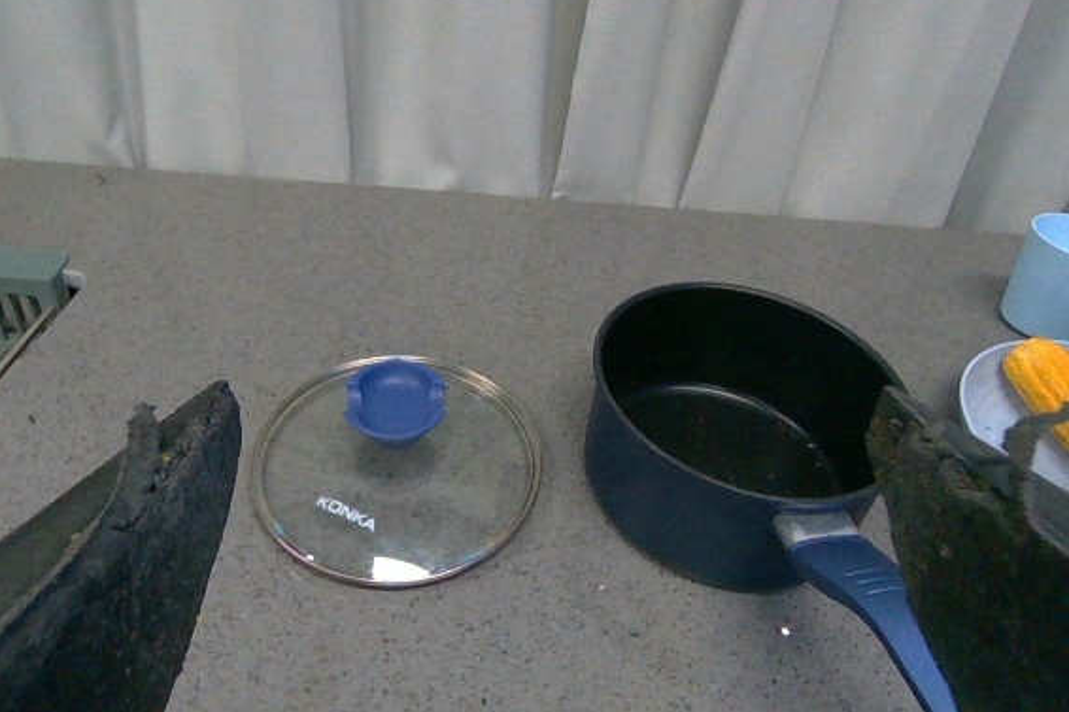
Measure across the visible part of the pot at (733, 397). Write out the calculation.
Actual span ≈ 15.3 cm
Edge pixels: (737, 590), (872, 349)
Apparent span = √((872 − 737)² + (590 − 349)²) = 276 px
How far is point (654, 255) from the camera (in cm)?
66.3
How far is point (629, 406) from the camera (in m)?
0.491
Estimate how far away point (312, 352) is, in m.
0.528
